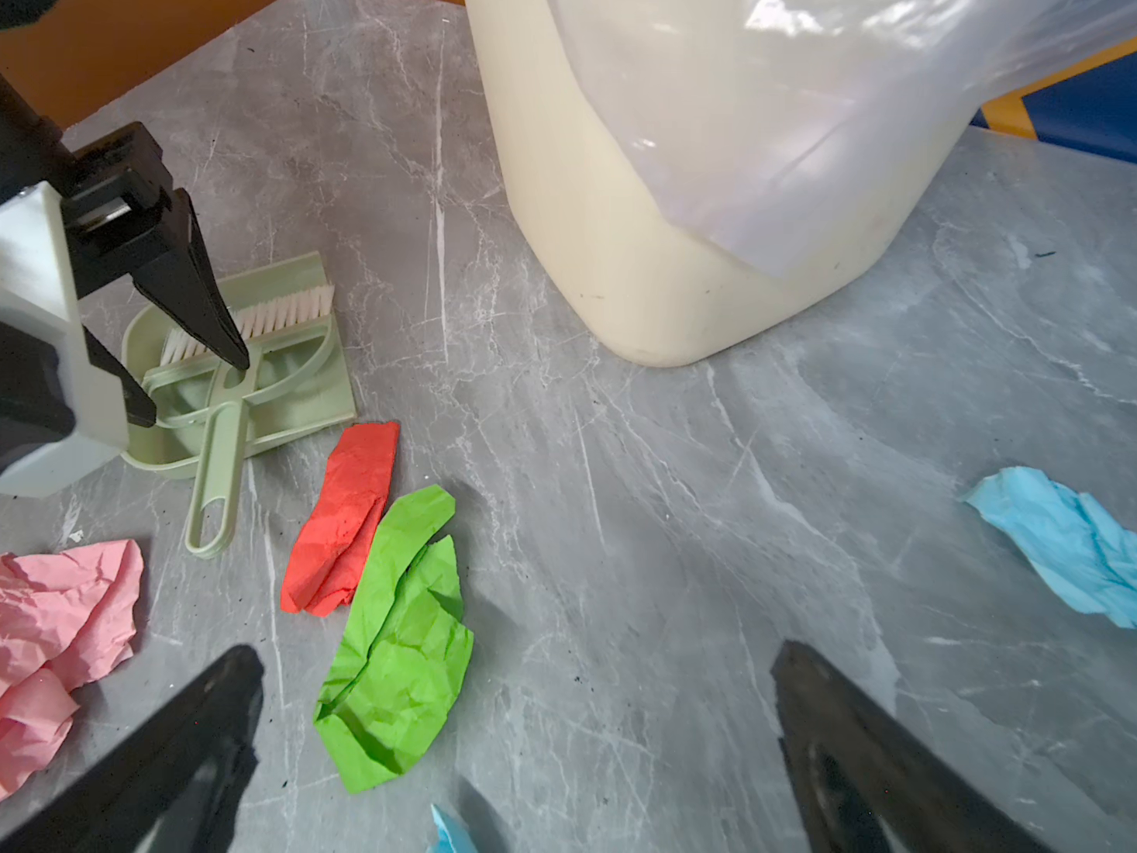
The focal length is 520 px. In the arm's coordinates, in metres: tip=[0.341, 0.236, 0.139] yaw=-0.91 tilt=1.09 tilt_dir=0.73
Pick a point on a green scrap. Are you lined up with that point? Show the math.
Green scrap: at (397, 670)
Where the gripper would land if lowered straight down: (556, 720)
Gap right in the picture ≈ -0.060 m
Gap up in the picture ≈ 0.016 m
Picture right, in the arm's axes = (cos(yaw), sin(yaw)) = (cos(-0.91), sin(-0.91)) = (0.614, -0.790)
Picture up, in the arm's axes = (-sin(yaw), cos(yaw)) = (0.790, 0.614)
Move = gap right * picture right + gap up * picture up = -0.060 * (0.614, -0.790) + 0.016 * (0.790, 0.614) = (-0.024, 0.057) m
Goal = tip + move = (0.341, 0.236) + (-0.024, 0.057) = (0.317, 0.293) m
Distance to move = sqrt((-0.024)^2 + 0.057^2) = 0.062 m
Lined up (within 0.02 m)? 0.062 >= 0.02, so no
